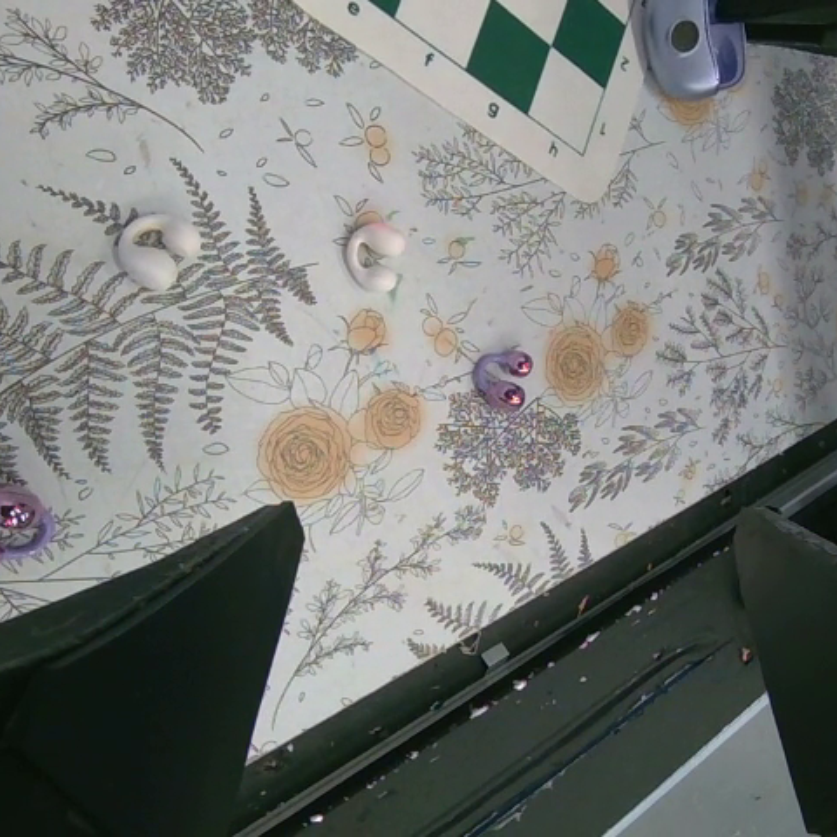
With pixel x growing to the right, is the x of the white earbud located at x=149, y=265 minus the x of the purple earbud located at x=503, y=393 positive or negative?
(a) negative
(b) positive
a

Along the image's horizontal, which way should someone push the white earbud located at x=149, y=265 to move it toward the purple earbud located at x=503, y=393, left or right?
(a) right
(b) left
a

